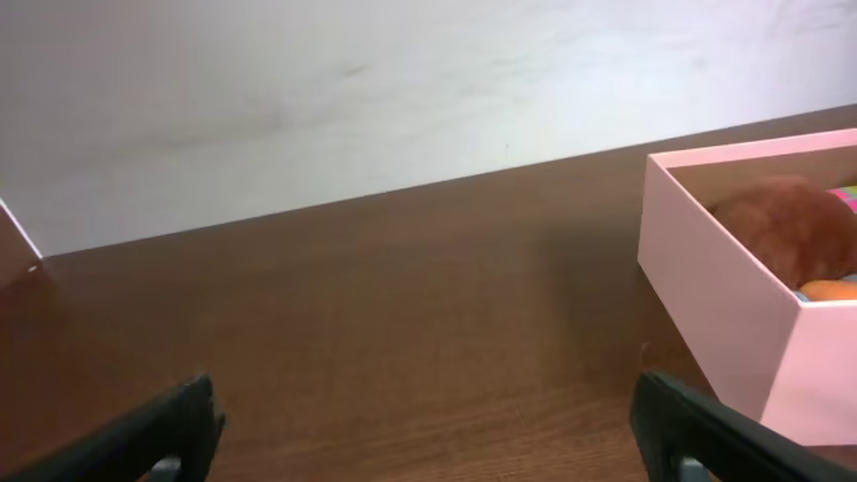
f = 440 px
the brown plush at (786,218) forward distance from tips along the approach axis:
0.199 m.
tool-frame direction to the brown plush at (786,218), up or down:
Down.
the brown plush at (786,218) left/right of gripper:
Right.
